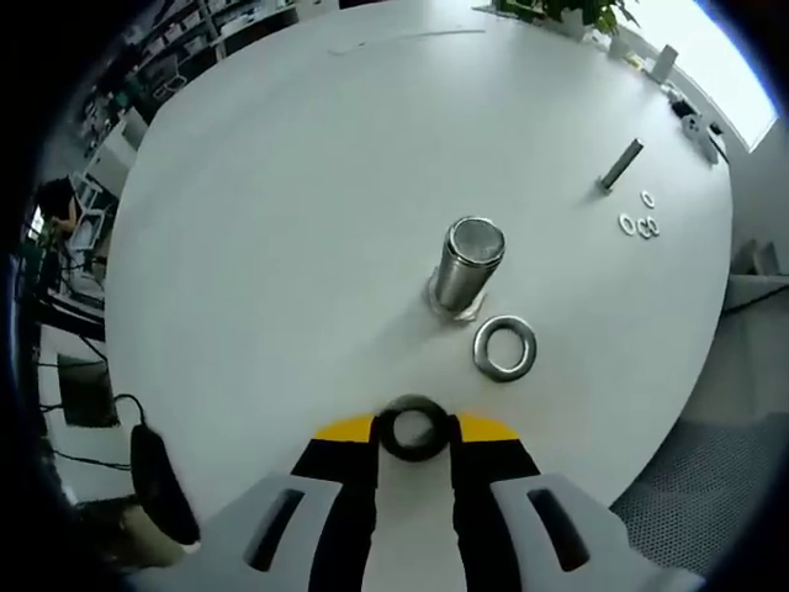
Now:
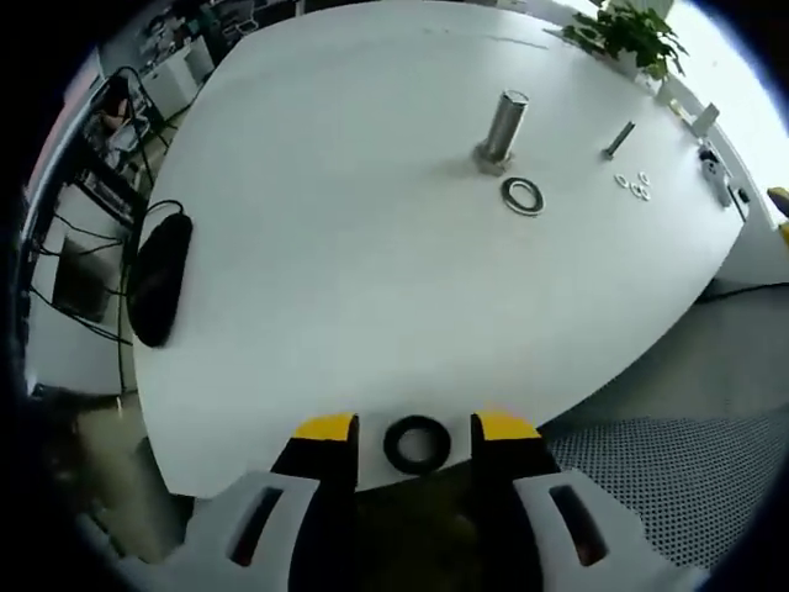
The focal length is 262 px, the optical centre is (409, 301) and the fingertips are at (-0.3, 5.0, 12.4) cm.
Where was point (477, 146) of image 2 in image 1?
[426, 284]
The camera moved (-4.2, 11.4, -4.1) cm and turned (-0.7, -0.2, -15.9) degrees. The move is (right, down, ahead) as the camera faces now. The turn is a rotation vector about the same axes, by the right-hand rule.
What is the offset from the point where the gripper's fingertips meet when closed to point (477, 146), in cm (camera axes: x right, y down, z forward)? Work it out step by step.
Match in image 1: (426, 284)
Lens distortion: too large to triangulate
Depth: about 16.7 cm
Right of the camera: about 5.1 cm
Down from the camera: about -11.7 cm
From the fingertips = (right, down, depth) - fingertips = (5.1, -11.7, 16.7) - (-0.3, 5.0, 12.4) = (5.4, -16.7, 4.3) cm
Is that point where the fingertips would close? no
